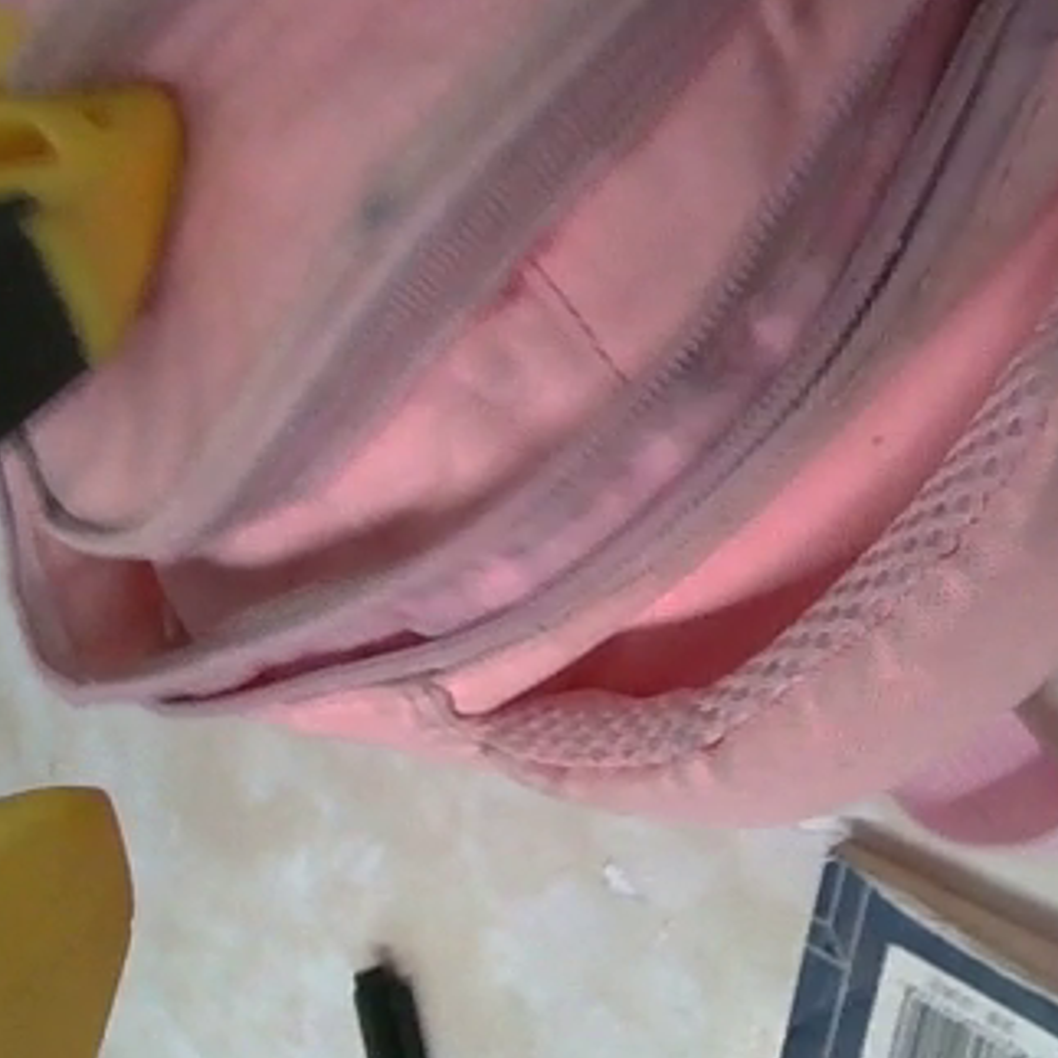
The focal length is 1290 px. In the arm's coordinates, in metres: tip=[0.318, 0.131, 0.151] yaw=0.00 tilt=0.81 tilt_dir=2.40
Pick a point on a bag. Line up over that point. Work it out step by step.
Bag: pixel (755, 31)
Where the gripper would land: (975, 730)
Gap right in the picture: about -0.028 m
Gap up in the picture: about 0.081 m
Picture right, in the arm's axes = (cos(yaw), sin(yaw)) = (cos(0.00), sin(0.00)) = (1.000, 0.000)
Picture up, in the arm's axes = (-sin(yaw), cos(yaw)) = (0.000, 1.000)
Move = gap right * picture right + gap up * picture up = -0.028 * (1.000, 0.000) + 0.081 * (0.000, 1.000) = (-0.028, 0.081) m
Target = tip + move = (0.318, 0.131) + (-0.028, 0.081) = (0.290, 0.212) m
Distance to move = sqrt((-0.028)^2 + 0.081^2) = 0.086 m
Lined up to begin with (within 0.02 m)? 0.086 >= 0.02, so no
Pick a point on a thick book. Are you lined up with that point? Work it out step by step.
Thick book: pixel (951, 1026)
Where the gripper would land: (975, 730)
Gap right in the picture: about -0.041 m
Gap up in the picture: about -0.068 m
Picture right, in the arm's axes = (cos(yaw), sin(yaw)) = (cos(0.00), sin(0.00)) = (1.000, 0.000)
Picture up, in the arm's axes = (-sin(yaw), cos(yaw)) = (0.000, 1.000)
Move = gap right * picture right + gap up * picture up = -0.041 * (1.000, 0.000) + (-0.068) * (0.000, 1.000) = (-0.041, -0.068) m
Target = tip + move = (0.318, 0.131) + (-0.041, -0.068) = (0.277, 0.063) m
Distance to move = sqrt((-0.041)^2 + (-0.068)^2) = 0.079 m
Lined up (within 0.02 m)? 0.079 >= 0.02, so no
